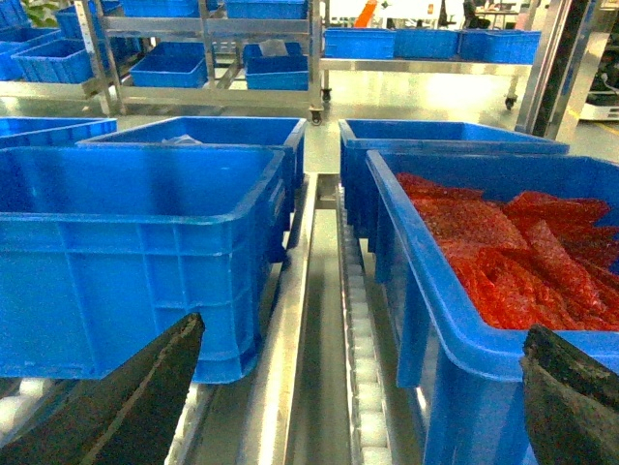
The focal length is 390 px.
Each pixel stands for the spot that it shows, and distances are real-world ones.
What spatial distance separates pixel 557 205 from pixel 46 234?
58.2 centimetres

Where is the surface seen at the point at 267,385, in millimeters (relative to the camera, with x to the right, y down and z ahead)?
(-43, 130, 348)

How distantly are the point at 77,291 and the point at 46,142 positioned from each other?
25.66 inches

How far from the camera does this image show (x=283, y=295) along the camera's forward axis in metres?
0.494

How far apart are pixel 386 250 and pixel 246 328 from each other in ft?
0.668

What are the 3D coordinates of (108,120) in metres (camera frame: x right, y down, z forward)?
(-0.548, -0.320, 1.023)

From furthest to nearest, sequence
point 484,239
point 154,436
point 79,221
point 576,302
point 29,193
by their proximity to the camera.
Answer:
1. point 29,193
2. point 484,239
3. point 576,302
4. point 79,221
5. point 154,436

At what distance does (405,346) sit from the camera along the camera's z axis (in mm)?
320

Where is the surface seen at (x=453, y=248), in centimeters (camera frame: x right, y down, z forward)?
(14.9, 0.8, 41.9)

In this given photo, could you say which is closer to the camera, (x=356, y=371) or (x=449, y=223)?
(x=356, y=371)

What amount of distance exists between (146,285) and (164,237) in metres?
0.048

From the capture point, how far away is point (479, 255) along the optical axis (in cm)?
40.2

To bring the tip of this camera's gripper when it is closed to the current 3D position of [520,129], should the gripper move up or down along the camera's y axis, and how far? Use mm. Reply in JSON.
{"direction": "up", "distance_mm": 275}

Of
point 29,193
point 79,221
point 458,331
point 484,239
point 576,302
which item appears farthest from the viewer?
point 29,193

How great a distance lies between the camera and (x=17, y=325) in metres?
0.332

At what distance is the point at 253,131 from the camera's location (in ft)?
3.283

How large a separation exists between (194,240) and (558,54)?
33.10 inches

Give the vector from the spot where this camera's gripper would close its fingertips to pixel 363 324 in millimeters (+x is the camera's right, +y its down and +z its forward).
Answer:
(46, 74, 350)

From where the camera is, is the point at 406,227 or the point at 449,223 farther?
the point at 449,223

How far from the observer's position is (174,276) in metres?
0.308

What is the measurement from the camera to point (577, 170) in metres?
0.598

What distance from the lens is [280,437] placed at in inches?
11.79

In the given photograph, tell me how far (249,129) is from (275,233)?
22.31 inches

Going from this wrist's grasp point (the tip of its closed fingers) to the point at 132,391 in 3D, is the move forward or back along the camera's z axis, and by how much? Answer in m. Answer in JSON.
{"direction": "back", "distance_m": 0.028}

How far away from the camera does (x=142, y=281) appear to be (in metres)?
0.310

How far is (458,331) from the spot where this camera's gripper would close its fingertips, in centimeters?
8.9

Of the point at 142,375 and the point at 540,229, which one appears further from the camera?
the point at 540,229
